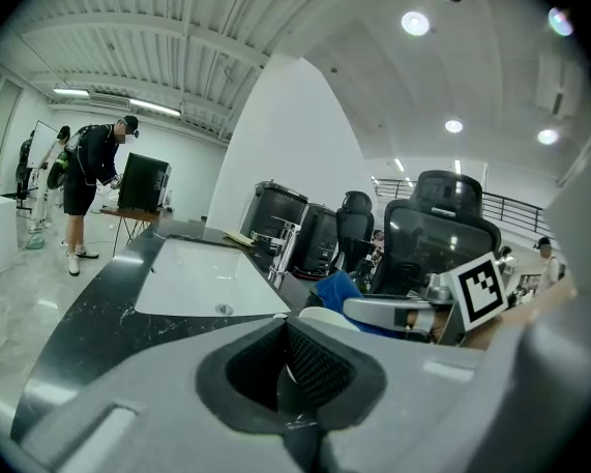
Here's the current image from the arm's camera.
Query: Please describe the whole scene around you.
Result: You are in a bright, white-walled room with a dark countertop and a white sink in front of you. Several black mesh-backed office chairs stand beyond it, and a blue item and a black-and-white square marker are on the right. On the left, a person in dark clothes and a cap leans over a dark boxy object on a small table, with other people farther back.
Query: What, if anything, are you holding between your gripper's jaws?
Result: Nothing that can be seen
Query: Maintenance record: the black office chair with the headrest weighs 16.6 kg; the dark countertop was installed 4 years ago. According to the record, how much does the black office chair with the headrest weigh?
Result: 16.6 kg
Query: How far away does the spot seen at column 340, row 289 sit from the point where this was shot? Measure in m. Number only.
Result: 0.20
Query: How far away does point column 340, row 243 sit from the point where this was shot? Measure in m. Number only.
Result: 1.42
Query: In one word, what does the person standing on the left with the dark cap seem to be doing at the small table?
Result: Working
Query: is point column 348, row 220 closer than 0.71 m to the camera
(Y/N)
Result: N.
Query: Point column 368, row 118 vs point column 405, row 278: how much deeper into the scene is the first? Measure in m. Number only.
Result: 2.96
